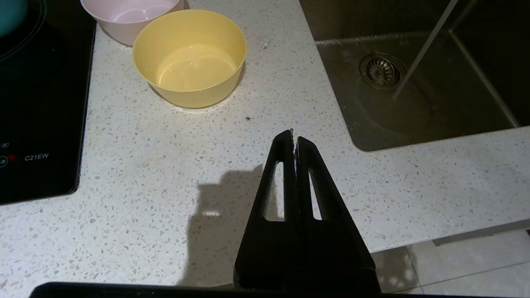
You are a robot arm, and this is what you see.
[request] Does a 0.055 m opening suffice to grasp the yellow bowl at (191, 58) across its width? True or false?
[reply] false
